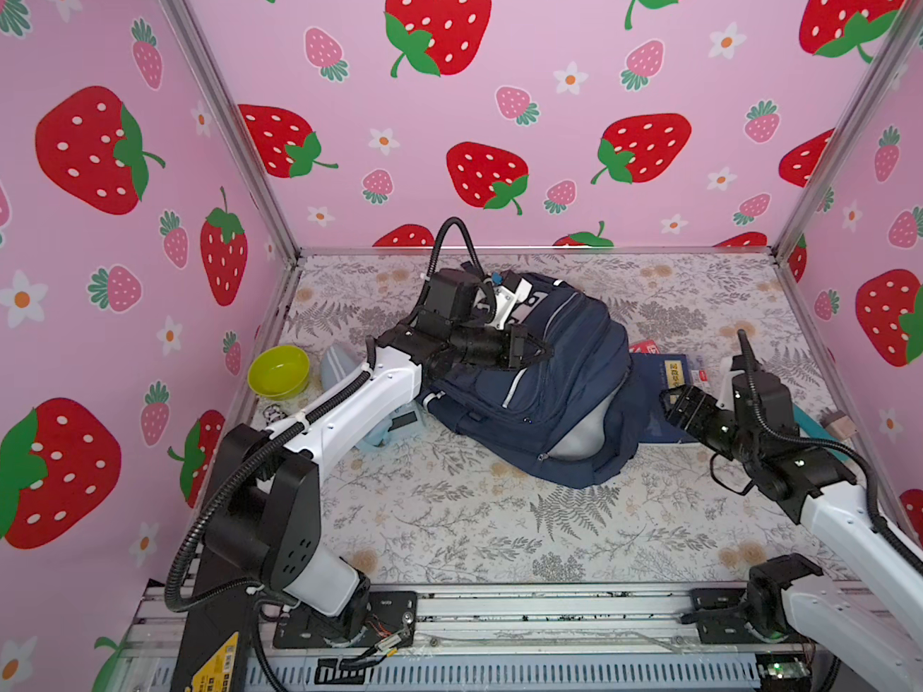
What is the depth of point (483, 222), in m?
1.219
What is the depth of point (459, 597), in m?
0.786
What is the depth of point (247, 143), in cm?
103.1
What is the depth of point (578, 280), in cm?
119.0
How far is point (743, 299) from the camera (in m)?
1.160
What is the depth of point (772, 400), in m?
0.623
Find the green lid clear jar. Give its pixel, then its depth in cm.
(279, 377), 100.9 cm
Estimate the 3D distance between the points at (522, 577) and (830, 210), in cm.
97.0
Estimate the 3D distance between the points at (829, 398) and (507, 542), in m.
0.673
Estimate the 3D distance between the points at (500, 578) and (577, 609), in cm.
12.3
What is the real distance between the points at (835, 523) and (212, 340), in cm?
102.8
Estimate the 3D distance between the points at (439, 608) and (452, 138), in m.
0.848
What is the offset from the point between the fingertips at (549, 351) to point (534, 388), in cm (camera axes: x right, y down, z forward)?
-2.5, 5.7, -0.9
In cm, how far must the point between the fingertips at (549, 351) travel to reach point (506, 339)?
10.6
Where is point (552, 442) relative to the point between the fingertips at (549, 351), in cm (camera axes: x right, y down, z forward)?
0.5, 14.3, 0.7
